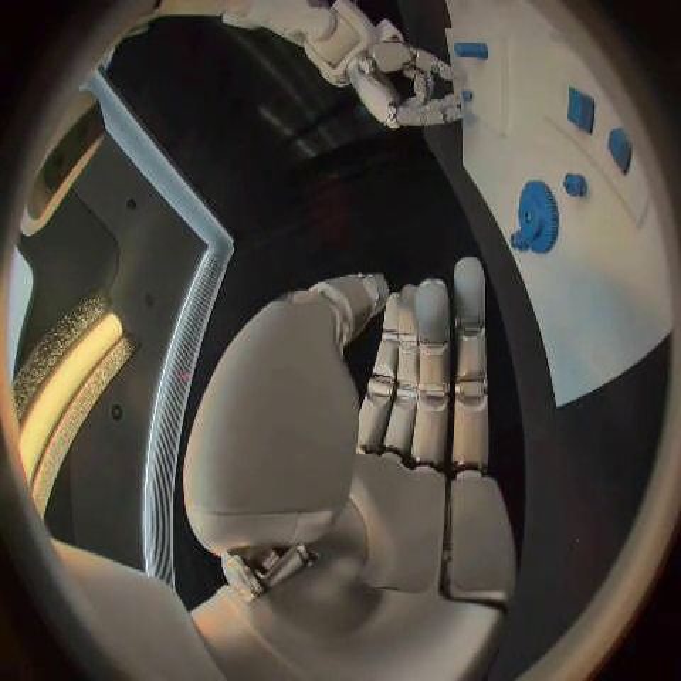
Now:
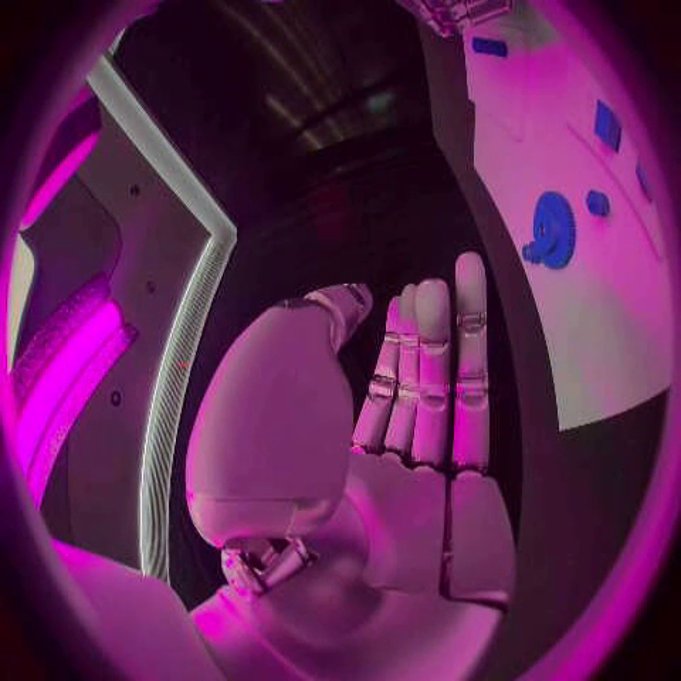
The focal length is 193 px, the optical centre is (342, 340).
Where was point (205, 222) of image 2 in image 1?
[201, 233]
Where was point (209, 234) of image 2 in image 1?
[206, 246]
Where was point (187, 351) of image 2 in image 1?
[188, 362]
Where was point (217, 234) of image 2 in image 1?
[214, 246]
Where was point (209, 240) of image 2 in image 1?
[206, 251]
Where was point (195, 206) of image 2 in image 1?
[191, 218]
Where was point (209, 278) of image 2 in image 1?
[207, 289]
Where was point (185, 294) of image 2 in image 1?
[183, 306]
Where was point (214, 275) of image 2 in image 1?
[212, 286]
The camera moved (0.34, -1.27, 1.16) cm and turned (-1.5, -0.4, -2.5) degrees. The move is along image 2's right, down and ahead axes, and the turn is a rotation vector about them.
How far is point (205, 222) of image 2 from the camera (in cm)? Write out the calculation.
Same point in image 1: (201, 233)
Lens distortion: too large to triangulate
Estimated depth ≈ 141.0 cm
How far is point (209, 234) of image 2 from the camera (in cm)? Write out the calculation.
Same point in image 1: (206, 246)
Lens distortion: too large to triangulate
Estimated depth ≈ 144.4 cm
